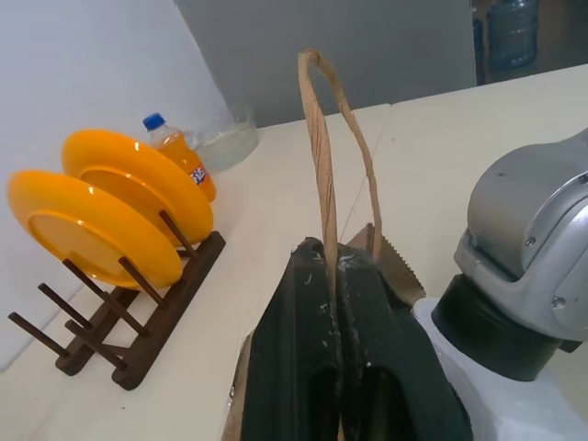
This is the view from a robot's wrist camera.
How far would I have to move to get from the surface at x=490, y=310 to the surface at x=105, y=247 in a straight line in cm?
33.2 cm
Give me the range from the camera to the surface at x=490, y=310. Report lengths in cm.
15.1 cm
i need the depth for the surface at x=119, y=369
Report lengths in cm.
35.0 cm
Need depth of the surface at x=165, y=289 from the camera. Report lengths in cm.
42.2 cm
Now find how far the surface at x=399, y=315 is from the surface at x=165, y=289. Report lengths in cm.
39.9 cm
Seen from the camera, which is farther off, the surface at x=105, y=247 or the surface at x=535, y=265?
the surface at x=105, y=247
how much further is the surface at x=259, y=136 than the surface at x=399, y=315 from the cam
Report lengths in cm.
66.7 cm
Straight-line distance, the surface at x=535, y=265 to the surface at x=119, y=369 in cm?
36.0 cm
